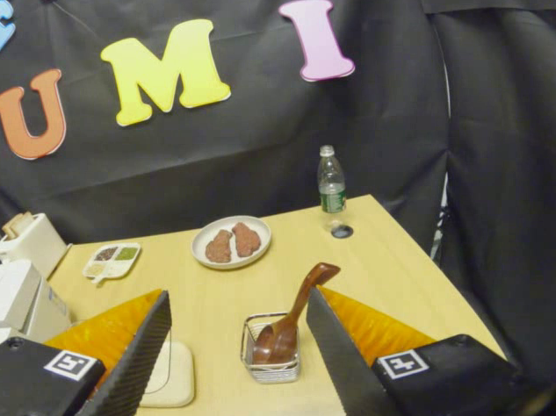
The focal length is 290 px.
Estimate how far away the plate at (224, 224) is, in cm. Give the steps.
Actual span ≈ 20.1 cm
Edge pixels: (191, 242), (270, 242)
Span in the image = 270 − 191 = 79 px
Depth = focal length × actual span ÷ span in the image = 290 × 20.1 ÷ 79 = 73.8 cm
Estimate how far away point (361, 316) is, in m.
0.11
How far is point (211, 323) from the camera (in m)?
0.46
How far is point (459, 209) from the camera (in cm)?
80.6
